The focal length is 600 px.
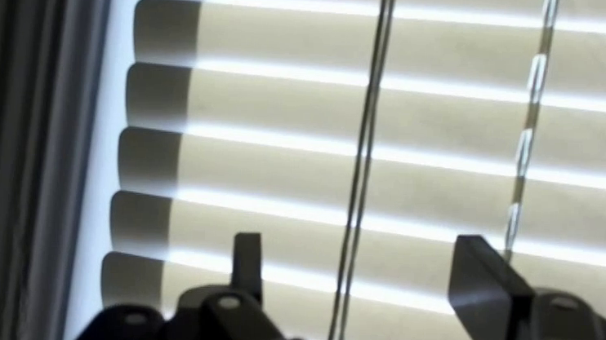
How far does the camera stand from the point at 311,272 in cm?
19.3

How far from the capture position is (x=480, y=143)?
0.607 ft

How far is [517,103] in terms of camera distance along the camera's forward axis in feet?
0.60

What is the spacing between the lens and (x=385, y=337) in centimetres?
18.9

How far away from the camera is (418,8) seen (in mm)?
188

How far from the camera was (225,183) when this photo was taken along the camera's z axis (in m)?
0.20

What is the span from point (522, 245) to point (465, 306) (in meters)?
0.04

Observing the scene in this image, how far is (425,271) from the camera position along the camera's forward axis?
0.615 feet

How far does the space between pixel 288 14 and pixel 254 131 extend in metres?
0.04

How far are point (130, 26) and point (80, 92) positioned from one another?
0.03 metres

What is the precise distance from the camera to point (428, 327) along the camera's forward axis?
18.7cm

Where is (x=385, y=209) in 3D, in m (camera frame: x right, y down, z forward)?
(0.025, 0.013, 0.189)

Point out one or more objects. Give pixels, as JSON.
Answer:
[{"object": "white cord", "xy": [365, 136]}]

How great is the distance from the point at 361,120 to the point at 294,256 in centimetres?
4.8

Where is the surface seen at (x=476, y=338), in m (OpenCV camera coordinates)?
(0.043, 0.042, 0.151)
